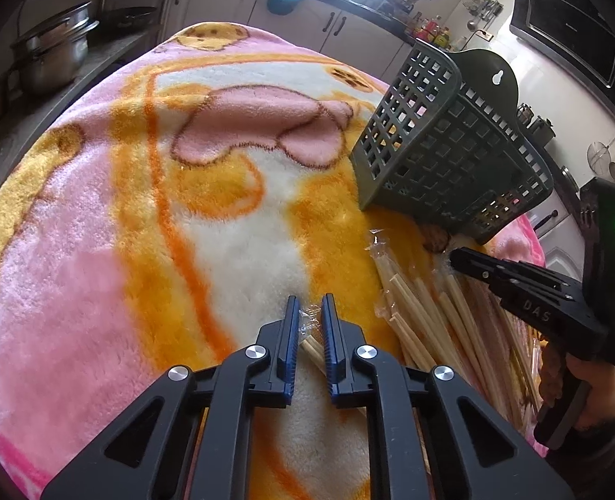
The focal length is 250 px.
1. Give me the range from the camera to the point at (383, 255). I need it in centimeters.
roughly 15.8 centimeters
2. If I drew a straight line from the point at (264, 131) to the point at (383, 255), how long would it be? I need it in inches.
roughly 5.0 inches
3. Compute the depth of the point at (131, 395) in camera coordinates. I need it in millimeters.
roughly 71 millimeters
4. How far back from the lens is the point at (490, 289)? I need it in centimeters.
roughly 14.7 centimeters
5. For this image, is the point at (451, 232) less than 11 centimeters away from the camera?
no
